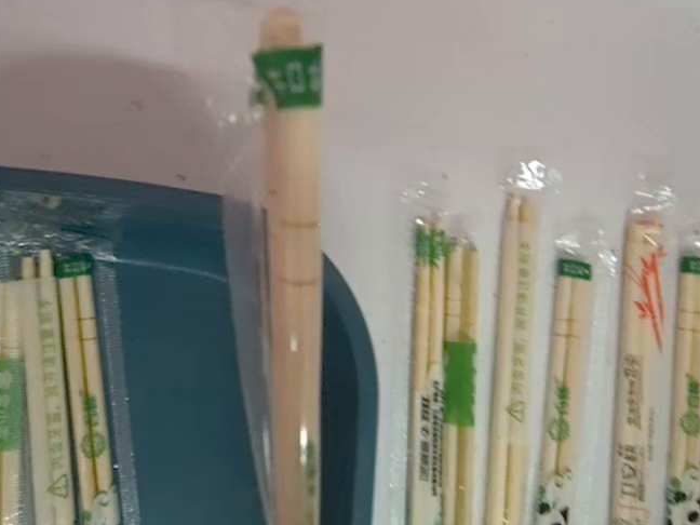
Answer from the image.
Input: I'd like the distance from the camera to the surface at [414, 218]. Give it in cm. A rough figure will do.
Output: Roughly 26 centimetres.
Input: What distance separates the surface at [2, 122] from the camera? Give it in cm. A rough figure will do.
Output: Roughly 23 centimetres.
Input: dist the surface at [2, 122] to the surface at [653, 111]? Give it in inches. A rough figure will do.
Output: Roughly 9 inches.
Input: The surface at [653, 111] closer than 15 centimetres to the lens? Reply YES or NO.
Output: NO.
